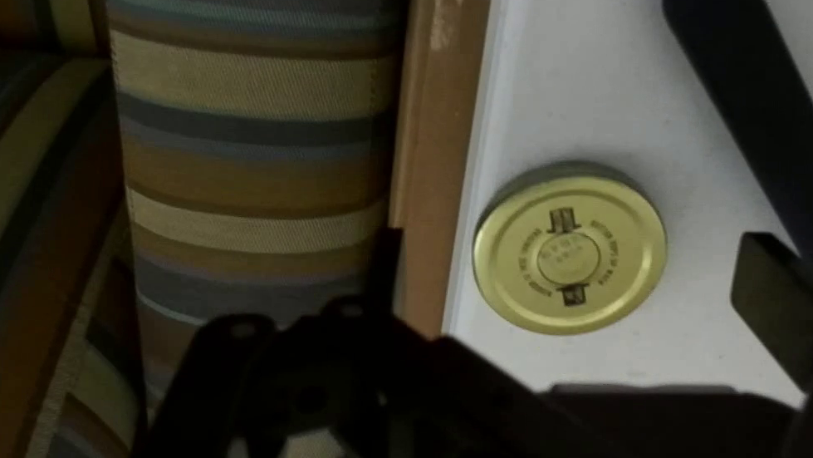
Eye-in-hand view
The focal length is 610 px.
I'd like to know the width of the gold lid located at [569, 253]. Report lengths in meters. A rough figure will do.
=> 0.07 meters.
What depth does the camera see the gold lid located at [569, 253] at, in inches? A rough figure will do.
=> 8 inches.
